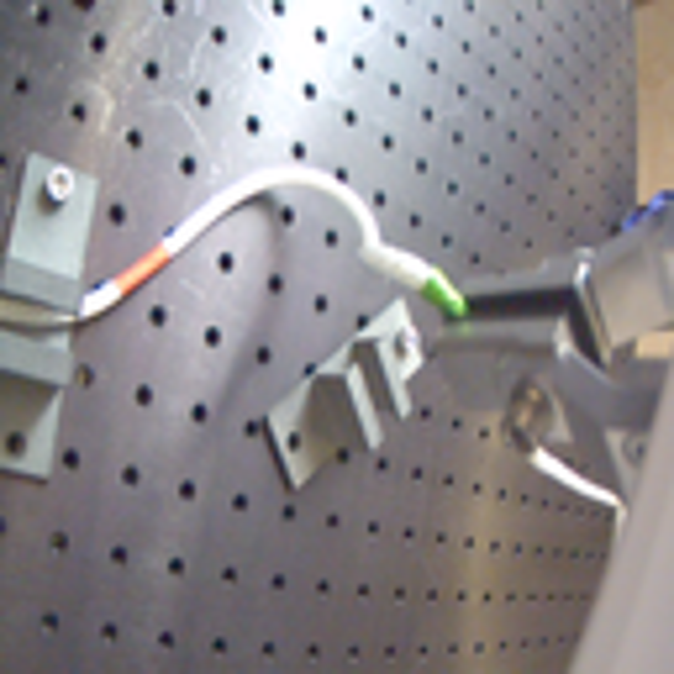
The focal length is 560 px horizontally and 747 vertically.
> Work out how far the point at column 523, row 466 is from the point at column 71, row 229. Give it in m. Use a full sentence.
The point at column 71, row 229 lies at a distance from the point at column 523, row 466 of about 0.286 m.
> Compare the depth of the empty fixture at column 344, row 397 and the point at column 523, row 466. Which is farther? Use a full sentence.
When the empty fixture at column 344, row 397 and the point at column 523, row 466 are compared by camera distance, the farther is the point at column 523, row 466.
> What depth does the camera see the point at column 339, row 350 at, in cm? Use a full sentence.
In camera coordinates, the point at column 339, row 350 has a depth of 26.2 cm.
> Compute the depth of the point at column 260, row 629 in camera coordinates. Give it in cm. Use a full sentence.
The distance between the lens and the point at column 260, row 629 is 23.7 cm.
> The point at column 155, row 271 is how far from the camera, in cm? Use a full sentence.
From the lens, the point at column 155, row 271 is about 21.1 cm away.
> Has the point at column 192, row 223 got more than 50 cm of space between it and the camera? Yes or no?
no
